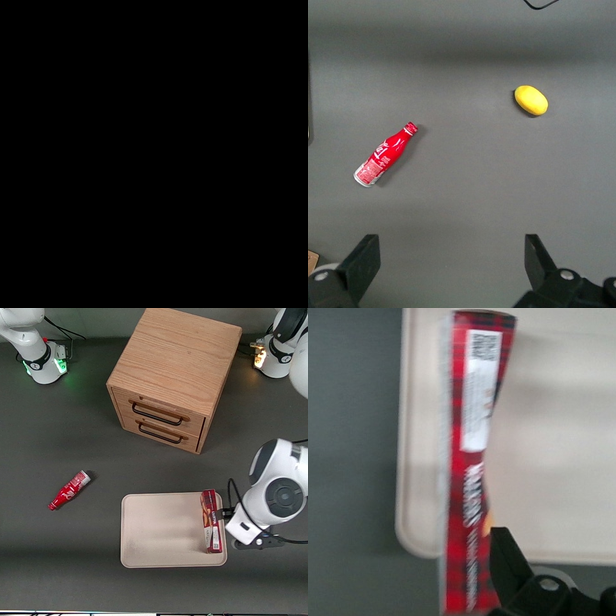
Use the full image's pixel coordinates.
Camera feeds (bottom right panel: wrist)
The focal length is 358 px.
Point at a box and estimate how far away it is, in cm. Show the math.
Position in the image: (475, 458)
Edges: (466, 613), (482, 312)
Size in the image = sqrt((482 - 466)**2 + (613 - 312)**2) = 301 px
Physical size ~ 20.3 cm
Depth = focal length * physical size / size in the image = 358 * 20.3 / 301 = 24.1 cm
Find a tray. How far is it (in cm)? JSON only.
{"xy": [591, 420], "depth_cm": 32.7}
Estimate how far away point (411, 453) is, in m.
0.335
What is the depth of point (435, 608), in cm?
37.4
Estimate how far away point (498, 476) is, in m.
0.340
